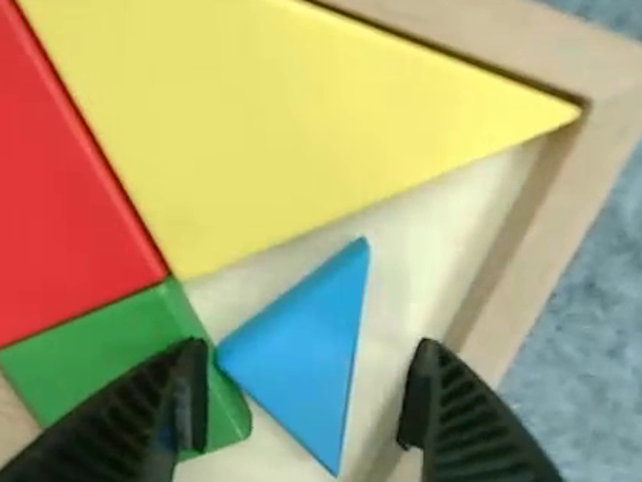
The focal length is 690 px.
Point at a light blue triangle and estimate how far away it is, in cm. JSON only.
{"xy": [304, 322], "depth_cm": 12.1}
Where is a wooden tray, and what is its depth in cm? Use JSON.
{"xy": [608, 123], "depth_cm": 10.8}
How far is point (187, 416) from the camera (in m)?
0.110
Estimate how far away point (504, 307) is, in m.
0.122
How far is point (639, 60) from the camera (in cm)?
10.4
